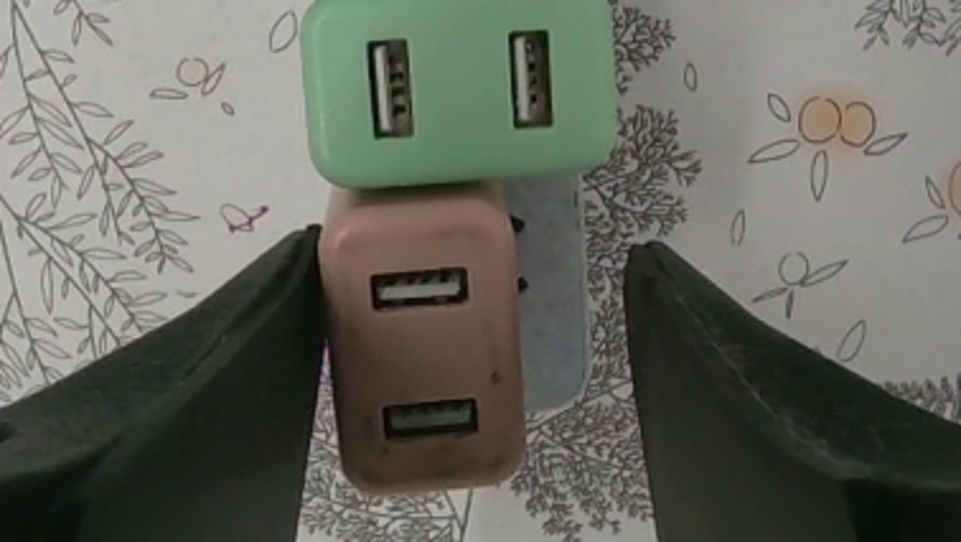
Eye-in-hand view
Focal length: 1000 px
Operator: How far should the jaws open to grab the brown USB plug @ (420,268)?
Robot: 1.0 inches
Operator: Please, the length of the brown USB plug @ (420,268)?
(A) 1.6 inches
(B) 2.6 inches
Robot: (A)
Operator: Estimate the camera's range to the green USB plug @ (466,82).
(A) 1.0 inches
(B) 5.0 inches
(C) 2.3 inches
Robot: (B)
